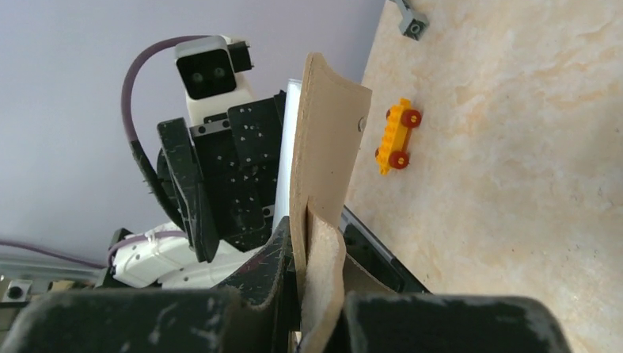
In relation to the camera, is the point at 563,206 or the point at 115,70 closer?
the point at 563,206

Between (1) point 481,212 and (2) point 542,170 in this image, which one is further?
(1) point 481,212

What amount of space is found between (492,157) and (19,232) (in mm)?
854

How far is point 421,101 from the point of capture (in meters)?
0.511

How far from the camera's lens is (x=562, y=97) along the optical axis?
30.8 cm

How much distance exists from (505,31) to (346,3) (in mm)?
416

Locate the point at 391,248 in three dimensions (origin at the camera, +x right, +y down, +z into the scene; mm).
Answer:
(120, 108, 515)

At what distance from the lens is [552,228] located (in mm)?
295

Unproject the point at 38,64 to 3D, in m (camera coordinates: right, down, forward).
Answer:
(-0.487, -0.199, 0.606)

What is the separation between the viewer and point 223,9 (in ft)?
2.168

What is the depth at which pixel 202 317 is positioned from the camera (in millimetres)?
32

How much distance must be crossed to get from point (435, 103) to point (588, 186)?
0.237 metres

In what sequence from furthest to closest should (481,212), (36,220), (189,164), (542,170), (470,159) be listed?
(36,220), (470,159), (481,212), (542,170), (189,164)

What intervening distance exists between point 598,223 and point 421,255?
0.214 meters

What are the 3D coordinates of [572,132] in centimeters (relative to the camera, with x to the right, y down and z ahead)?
(22.8, -3.9, 29.4)

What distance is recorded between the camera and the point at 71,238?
0.714 meters

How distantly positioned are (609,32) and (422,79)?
253 mm

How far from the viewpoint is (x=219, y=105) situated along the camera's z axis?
0.949ft

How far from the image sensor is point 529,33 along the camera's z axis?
0.353 m

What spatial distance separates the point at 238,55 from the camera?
0.275m

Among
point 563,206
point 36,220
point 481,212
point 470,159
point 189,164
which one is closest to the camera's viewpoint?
point 189,164

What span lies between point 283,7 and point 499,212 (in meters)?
0.567

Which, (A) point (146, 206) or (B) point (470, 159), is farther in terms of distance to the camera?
(A) point (146, 206)
